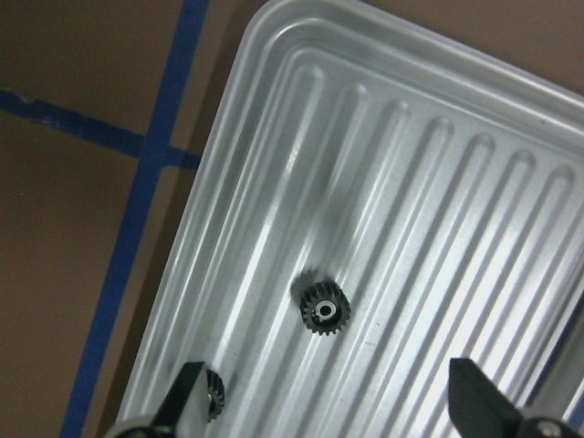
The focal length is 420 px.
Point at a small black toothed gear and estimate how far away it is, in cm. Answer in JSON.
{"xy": [325, 309], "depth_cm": 18.8}
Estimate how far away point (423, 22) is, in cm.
17.4
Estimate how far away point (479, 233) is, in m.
0.19
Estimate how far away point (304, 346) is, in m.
0.20
